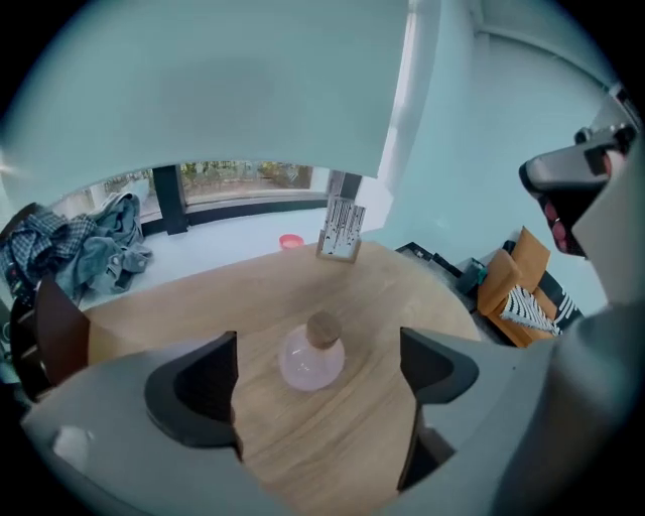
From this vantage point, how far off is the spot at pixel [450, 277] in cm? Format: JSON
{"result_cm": 138.0}
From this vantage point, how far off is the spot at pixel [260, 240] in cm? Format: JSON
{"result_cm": 49.7}
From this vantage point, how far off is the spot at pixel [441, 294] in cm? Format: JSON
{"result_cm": 33.9}
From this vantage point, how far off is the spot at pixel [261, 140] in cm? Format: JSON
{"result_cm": 39.0}
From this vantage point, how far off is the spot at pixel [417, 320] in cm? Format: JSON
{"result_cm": 26.3}
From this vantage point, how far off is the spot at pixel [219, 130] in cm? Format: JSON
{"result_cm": 30.7}
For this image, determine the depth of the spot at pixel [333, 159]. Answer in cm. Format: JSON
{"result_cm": 55.7}
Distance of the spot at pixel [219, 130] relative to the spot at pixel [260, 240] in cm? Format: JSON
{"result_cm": 36.7}
